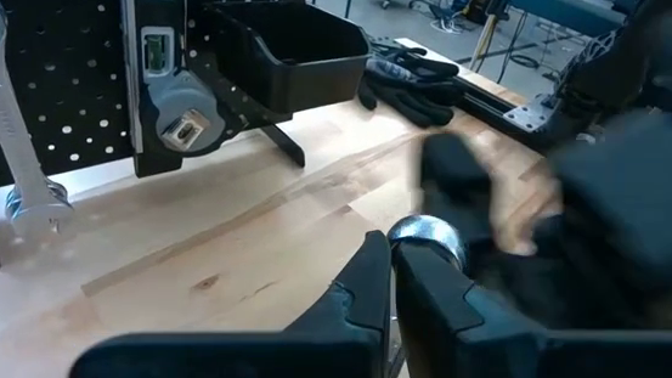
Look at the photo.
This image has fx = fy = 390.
- What depth does the camera see the spot at (559,235) at?
[A] 11 in
[B] 2 in
[C] 6 in
[D] 3 in
- [C] 6 in
- Find the distance between the spot at (11,169) and the camera.
[A] 16 in
[B] 4 in
[C] 8 in
[D] 31 in
- [C] 8 in
- Please determine how far apart the spot at (48,139) and the spot at (272,135) are.
[A] 4 in
[B] 16 in
[C] 8 in
[D] 32 in
- [C] 8 in
- If you stretched a string from the spot at (631,294) straight to the spot at (11,169), how long would it be?
[A] 11 in
[B] 19 in
- [A] 11 in
- The spot at (293,227) from the spot at (559,235), distance?
[A] 10 in
[B] 7 in
- [A] 10 in
